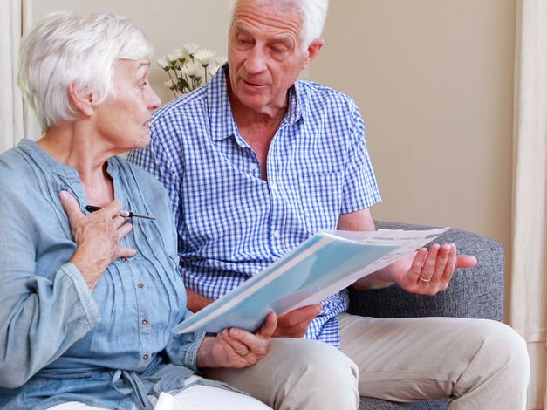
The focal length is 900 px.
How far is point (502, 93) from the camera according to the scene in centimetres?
321

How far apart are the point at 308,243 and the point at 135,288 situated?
395mm

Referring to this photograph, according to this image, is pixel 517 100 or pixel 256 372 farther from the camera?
pixel 517 100

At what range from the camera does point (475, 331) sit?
190 cm

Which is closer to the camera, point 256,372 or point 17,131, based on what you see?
point 256,372

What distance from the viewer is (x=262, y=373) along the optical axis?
1.70 m

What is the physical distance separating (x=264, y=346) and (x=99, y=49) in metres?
0.62

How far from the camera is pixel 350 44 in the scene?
3675 mm

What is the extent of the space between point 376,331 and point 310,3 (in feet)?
2.48

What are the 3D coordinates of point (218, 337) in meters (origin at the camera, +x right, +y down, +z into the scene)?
(-0.10, 0.25, 1.68)

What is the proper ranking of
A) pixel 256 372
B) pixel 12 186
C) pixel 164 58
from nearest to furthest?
pixel 12 186
pixel 256 372
pixel 164 58

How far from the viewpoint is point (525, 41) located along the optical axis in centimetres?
298

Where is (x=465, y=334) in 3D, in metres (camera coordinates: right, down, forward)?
(0.40, 0.27, 1.91)

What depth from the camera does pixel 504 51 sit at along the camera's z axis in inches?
125

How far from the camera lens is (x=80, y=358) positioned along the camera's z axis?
1.49 m

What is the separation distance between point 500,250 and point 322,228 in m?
0.51

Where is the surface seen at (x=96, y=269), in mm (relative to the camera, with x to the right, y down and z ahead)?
(-289, 106, 1455)

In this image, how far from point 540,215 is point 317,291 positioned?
170cm

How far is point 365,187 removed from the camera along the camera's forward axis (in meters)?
2.14

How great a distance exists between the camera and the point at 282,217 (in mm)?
1976

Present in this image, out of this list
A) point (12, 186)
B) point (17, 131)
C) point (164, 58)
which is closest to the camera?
point (12, 186)

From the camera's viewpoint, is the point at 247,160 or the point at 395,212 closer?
the point at 247,160

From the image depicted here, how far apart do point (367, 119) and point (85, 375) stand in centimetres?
234
